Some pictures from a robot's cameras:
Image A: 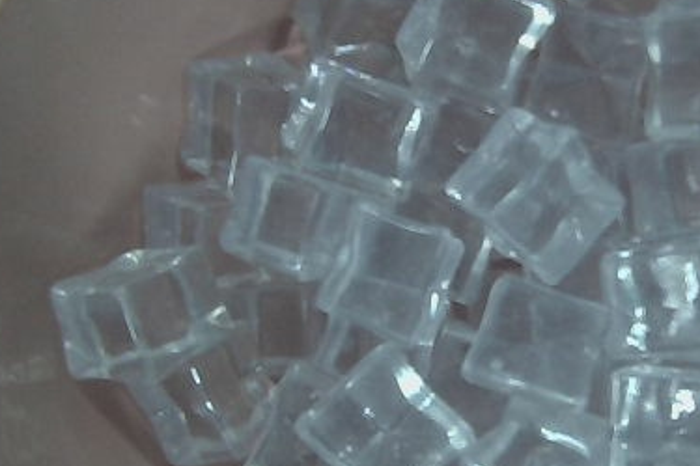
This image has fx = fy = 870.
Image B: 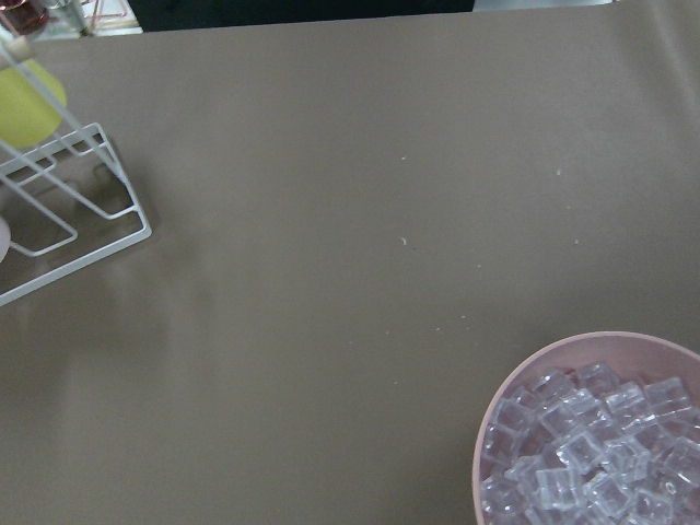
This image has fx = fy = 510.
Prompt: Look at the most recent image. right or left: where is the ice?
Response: Right

